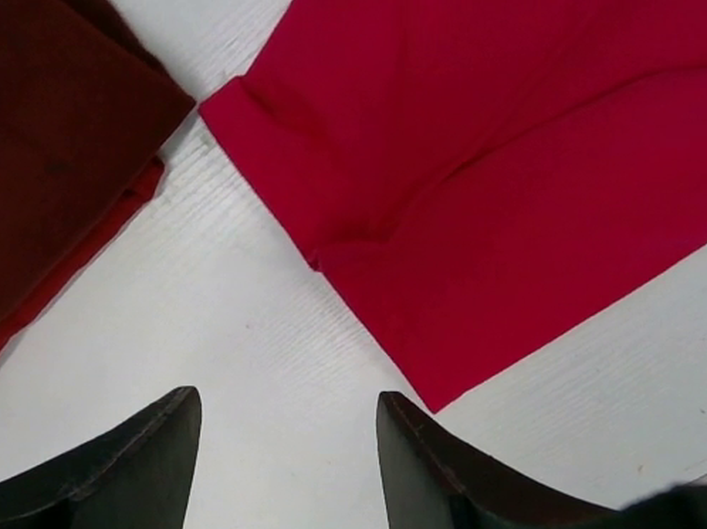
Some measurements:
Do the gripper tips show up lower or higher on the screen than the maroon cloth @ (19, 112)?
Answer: lower
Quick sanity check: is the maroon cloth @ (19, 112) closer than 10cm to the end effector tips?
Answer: no
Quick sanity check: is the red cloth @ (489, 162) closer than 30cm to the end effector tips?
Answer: yes
